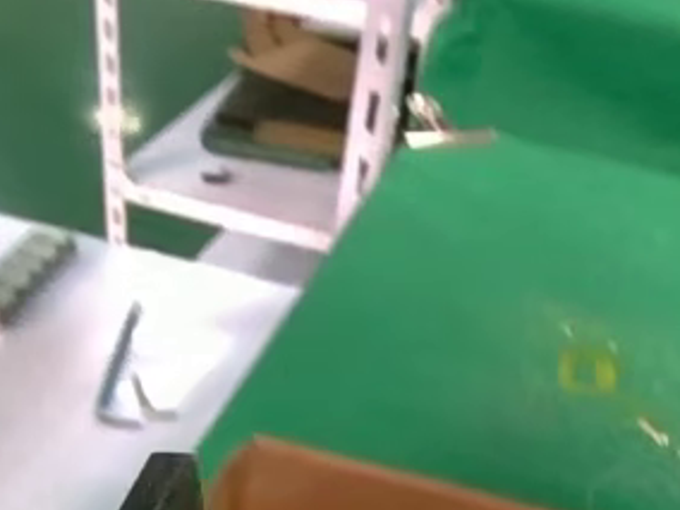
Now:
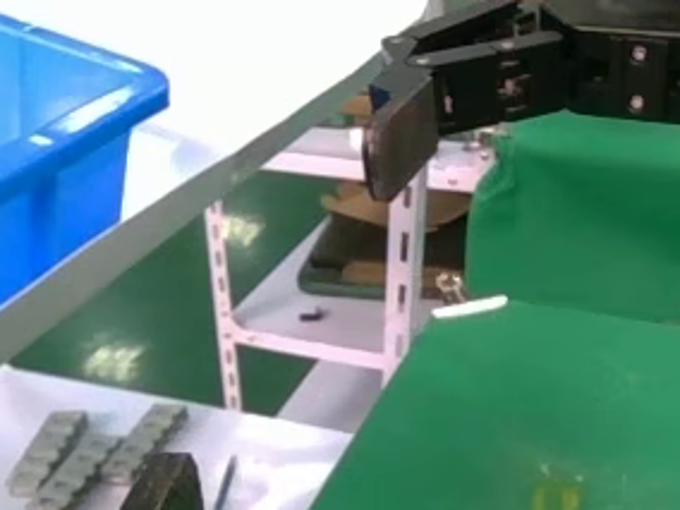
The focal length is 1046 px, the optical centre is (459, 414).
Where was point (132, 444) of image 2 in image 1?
[1, 275]
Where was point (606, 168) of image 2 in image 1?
[588, 17]
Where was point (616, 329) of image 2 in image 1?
[634, 178]
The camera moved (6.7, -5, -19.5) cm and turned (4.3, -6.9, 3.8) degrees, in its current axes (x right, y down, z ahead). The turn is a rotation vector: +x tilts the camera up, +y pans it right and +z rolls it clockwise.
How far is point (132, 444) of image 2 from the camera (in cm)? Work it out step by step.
Same point in image 1: (1, 275)
Lens distortion: small
Without the rotation = (1, 275) rotated by (-4.3, 6.9, -3.8) degrees = (141, 384)
Parallax in y = 384 - 444 = -60 px
Pixels from centre = 384 - 414 = -30 px
Depth = (focal length * move down - pixels from centre * move ahead) / parallax = (1046 * (-5) - (-30) * (-19.5)) / (-60) = (-5230 - 585) / (-60) = -5815 / (-60) = 96.9 cm
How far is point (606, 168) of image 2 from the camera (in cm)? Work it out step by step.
Same point in image 1: (588, 17)
Lens distortion: small
Without the rotation = (588, 17) rotated by (-4.3, 6.9, -3.8) degrees = (689, 86)
Parallax in x = 689 - 606 = 83 px
Pixels from centre = 689 - 459 = 230 px
Depth = (focal length * move right - pixels from centre * move ahead) / parallax = (1046 * 6.7 - 230 * (-19.5)) / 83 = (7008.2 - (-4485)) / 83 = 11493.2 / 83 = 138.5 cm
